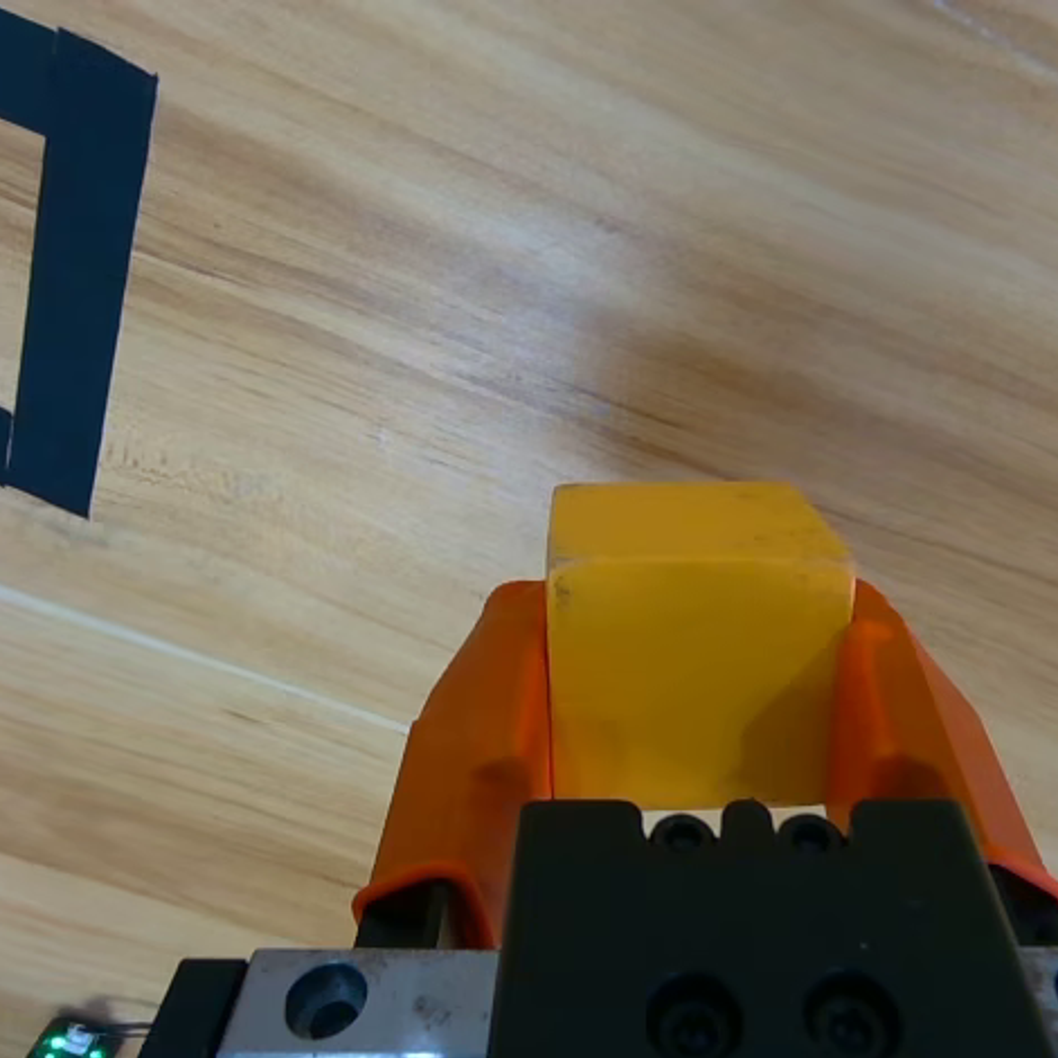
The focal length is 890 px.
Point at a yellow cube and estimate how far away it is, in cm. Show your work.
Location: (698, 597)
Edge pixels: (550, 648), (836, 644)
Size in the image = sqrt((836 - 550)^2 + (648 - 644)^2) = 286 px
Actual size ≈ 4.0 cm
Depth = focal length * actual size / size in the image = 890 * 4.0 / 286 = 12.4 cm
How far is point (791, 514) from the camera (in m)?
0.137
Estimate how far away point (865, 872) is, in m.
0.075
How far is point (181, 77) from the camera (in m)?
0.173
